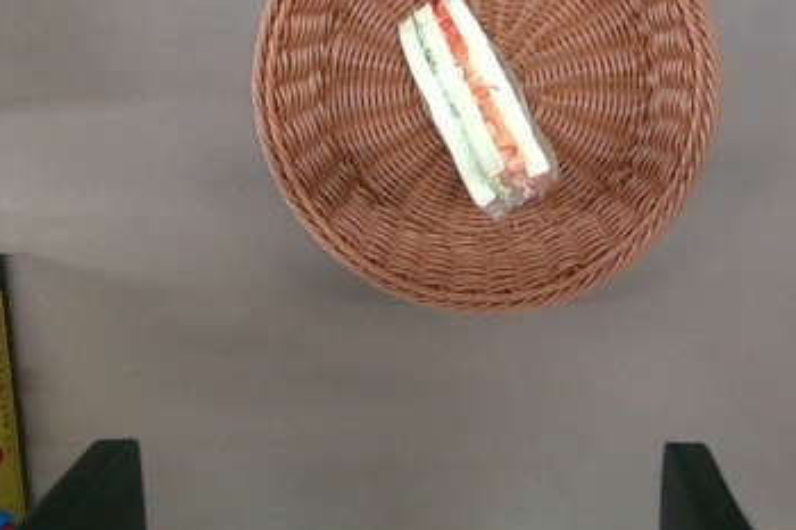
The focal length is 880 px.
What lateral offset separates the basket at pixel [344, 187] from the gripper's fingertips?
2.9 inches left

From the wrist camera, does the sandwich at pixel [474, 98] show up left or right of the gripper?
Right

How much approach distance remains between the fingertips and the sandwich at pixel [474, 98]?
About 14.4 inches

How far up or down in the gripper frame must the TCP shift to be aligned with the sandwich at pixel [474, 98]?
1.4 inches up

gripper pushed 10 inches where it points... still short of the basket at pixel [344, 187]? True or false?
True

